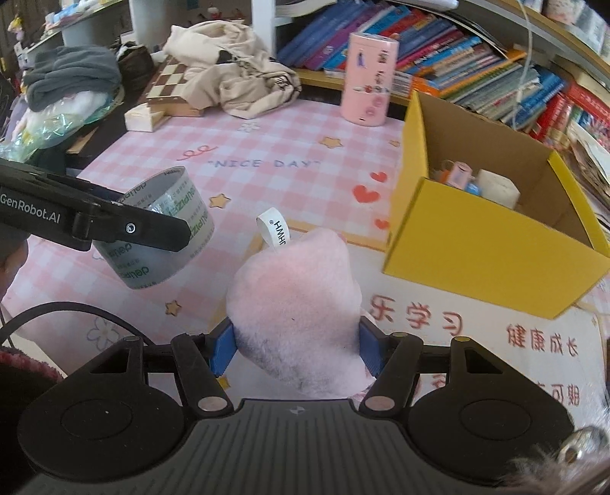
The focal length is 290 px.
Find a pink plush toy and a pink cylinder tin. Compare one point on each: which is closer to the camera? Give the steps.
Pink plush toy: pixel (297, 304), depth ≈ 12.5 cm
Pink cylinder tin: pixel (368, 76), depth ≈ 38.9 cm
Compare the depths: 12.5 < 38.9
Closer: pink plush toy
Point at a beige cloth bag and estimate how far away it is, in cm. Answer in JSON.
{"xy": [233, 64], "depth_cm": 43.0}
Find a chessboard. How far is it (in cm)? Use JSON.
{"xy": [172, 81], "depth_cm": 45.4}
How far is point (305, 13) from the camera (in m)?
0.414
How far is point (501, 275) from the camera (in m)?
0.215
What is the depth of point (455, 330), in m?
0.236
